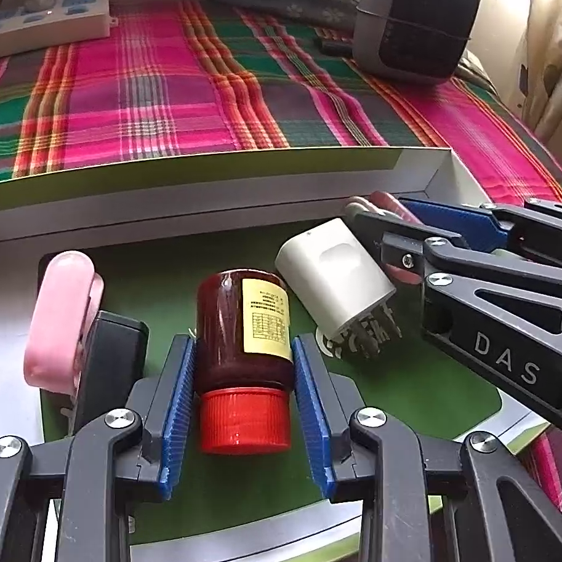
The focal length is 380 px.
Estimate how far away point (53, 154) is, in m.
0.189
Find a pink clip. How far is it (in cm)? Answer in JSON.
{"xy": [60, 315], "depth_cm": 11.0}
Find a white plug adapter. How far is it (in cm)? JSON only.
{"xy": [333, 285], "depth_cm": 13.6}
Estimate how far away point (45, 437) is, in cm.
10.6
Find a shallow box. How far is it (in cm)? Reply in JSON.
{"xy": [180, 173], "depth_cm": 15.2}
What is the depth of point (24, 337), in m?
0.126
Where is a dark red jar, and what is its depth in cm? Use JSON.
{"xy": [241, 322], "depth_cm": 10.5}
